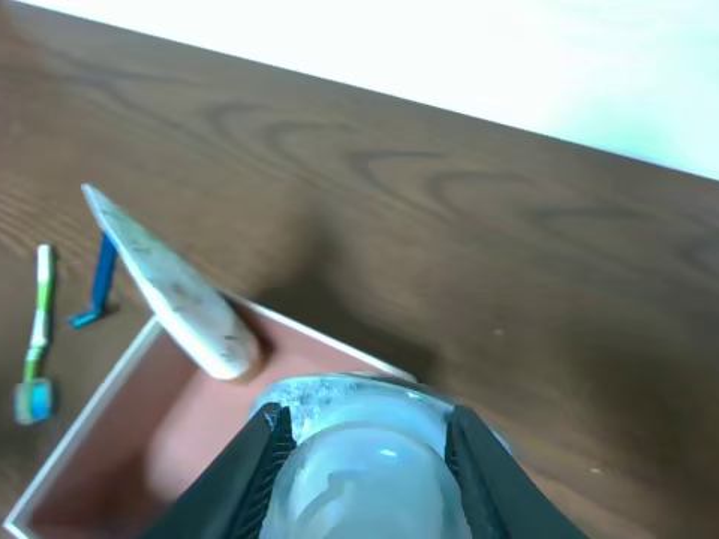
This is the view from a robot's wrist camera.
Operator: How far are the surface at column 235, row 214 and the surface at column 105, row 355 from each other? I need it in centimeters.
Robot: It comes to 18.2 centimeters.
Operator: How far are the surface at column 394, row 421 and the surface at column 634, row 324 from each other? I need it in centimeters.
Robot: It comes to 38.9 centimeters.
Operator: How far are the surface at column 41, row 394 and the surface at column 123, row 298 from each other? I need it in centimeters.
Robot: It comes to 10.6 centimeters.
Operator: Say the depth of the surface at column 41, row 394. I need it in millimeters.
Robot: It's about 423 millimeters away.
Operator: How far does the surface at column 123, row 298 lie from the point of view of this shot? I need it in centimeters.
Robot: About 47.2 centimeters.
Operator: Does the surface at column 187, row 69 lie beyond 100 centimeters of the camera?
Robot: No
